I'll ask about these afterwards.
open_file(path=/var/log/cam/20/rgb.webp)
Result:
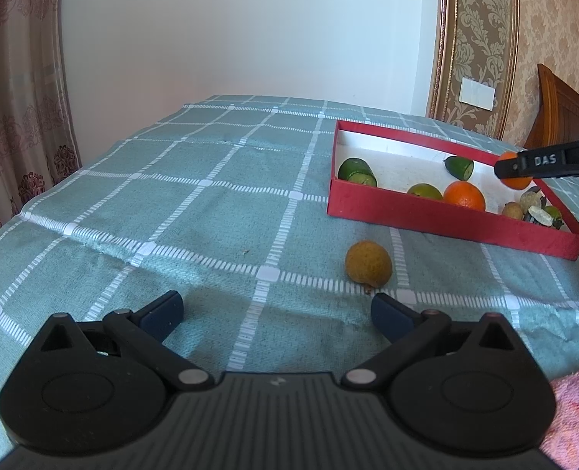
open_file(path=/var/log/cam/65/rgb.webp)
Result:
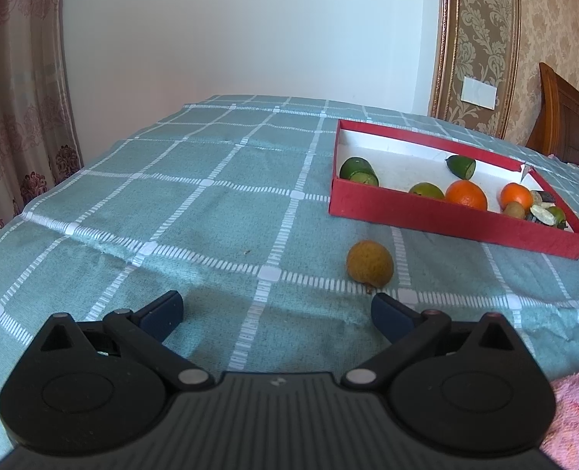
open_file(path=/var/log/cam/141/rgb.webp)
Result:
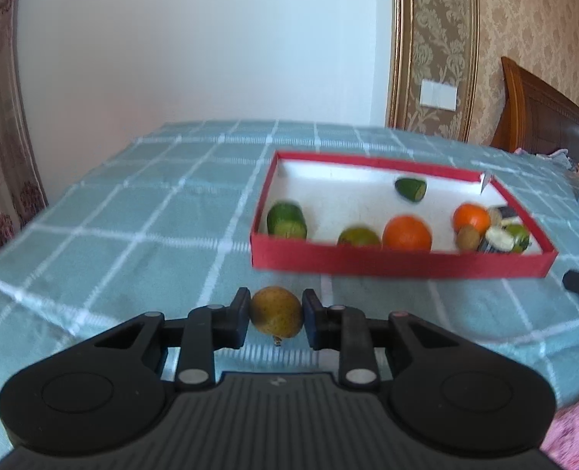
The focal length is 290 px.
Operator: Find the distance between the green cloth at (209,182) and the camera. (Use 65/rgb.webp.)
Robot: 266 mm
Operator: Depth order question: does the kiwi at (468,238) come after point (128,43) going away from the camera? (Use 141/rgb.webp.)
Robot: No
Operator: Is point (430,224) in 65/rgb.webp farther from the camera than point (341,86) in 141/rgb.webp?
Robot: No
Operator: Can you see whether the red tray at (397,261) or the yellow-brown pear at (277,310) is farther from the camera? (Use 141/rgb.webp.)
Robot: The red tray
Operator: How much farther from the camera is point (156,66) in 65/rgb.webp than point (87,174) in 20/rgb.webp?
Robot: 407 mm
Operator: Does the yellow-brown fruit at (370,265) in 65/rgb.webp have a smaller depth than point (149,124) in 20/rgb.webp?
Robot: Yes
